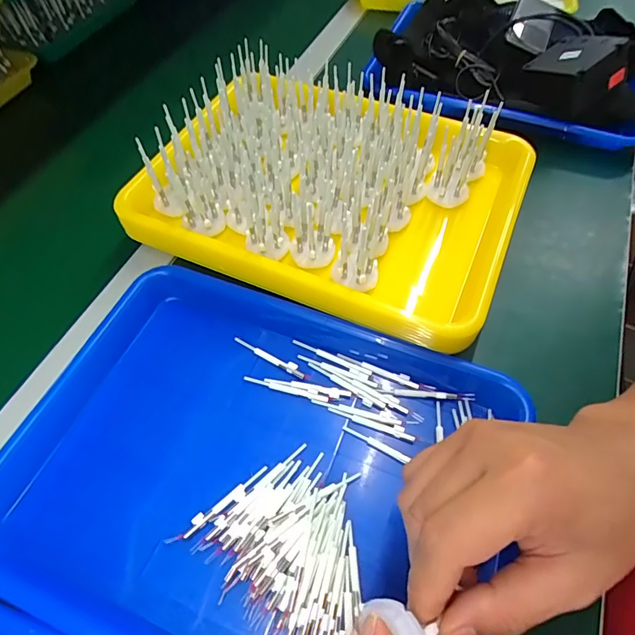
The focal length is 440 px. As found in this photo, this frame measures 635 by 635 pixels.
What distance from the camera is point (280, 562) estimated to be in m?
0.270

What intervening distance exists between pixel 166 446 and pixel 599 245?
446 millimetres

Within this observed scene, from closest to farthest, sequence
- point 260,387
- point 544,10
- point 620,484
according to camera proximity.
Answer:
point 620,484 < point 260,387 < point 544,10

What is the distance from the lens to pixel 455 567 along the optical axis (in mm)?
184

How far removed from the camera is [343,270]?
0.354 meters

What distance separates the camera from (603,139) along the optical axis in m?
0.483

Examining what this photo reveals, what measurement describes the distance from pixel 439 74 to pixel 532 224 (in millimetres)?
234

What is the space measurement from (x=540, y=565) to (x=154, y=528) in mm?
231

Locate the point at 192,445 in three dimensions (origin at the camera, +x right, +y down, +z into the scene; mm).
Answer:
(-92, 94, 325)

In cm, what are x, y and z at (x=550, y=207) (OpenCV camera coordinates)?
(24.5, -11.5, 46.5)

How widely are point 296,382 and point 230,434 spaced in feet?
0.206

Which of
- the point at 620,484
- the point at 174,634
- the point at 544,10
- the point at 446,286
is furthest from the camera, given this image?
the point at 544,10

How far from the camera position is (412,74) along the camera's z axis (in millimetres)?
505

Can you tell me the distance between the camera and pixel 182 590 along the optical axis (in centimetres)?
27.5

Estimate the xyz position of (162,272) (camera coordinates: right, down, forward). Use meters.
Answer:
(-0.132, -0.038, 0.379)

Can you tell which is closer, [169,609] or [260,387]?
[169,609]

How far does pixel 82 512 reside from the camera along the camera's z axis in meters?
0.297

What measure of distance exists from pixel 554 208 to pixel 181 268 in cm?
38.1

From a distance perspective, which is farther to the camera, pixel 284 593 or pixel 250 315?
pixel 250 315

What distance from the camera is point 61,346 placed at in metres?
0.408

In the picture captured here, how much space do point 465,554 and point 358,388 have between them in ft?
0.557

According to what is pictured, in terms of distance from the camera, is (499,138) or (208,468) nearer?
(208,468)

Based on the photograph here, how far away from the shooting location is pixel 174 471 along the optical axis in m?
0.315
